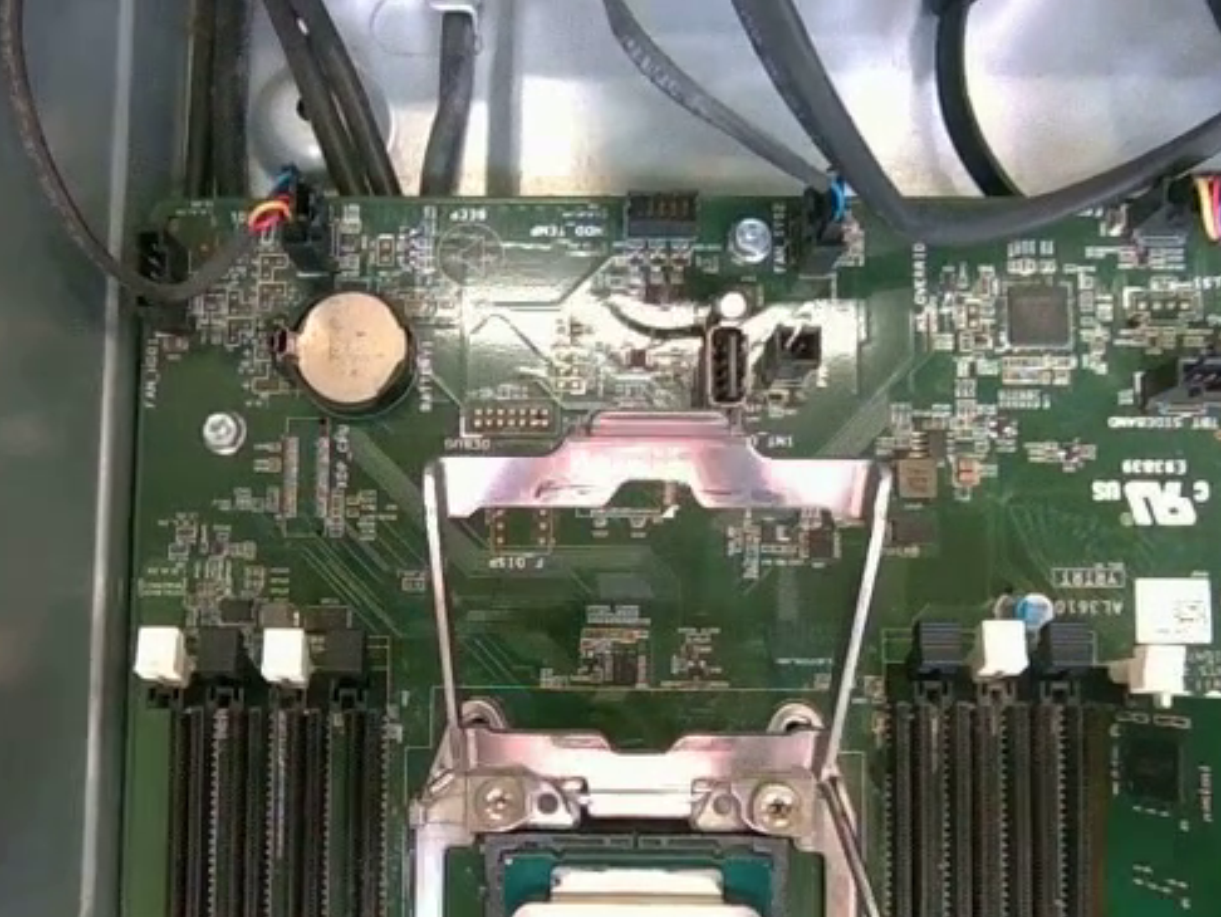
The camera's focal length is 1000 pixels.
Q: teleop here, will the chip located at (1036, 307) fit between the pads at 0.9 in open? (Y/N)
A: Y
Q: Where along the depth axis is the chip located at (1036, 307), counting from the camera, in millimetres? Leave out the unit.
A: 177
